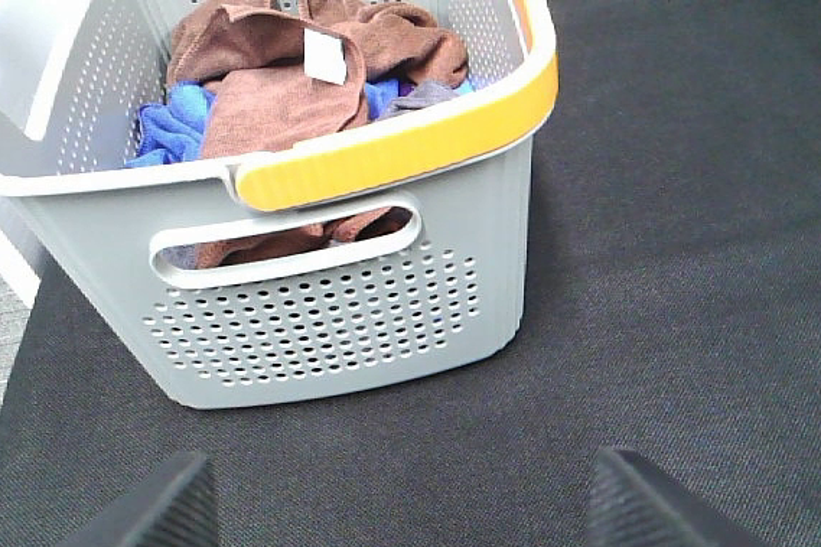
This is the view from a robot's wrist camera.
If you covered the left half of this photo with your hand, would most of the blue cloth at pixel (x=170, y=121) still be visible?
no
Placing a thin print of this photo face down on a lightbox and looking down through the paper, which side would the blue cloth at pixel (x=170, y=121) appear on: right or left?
right
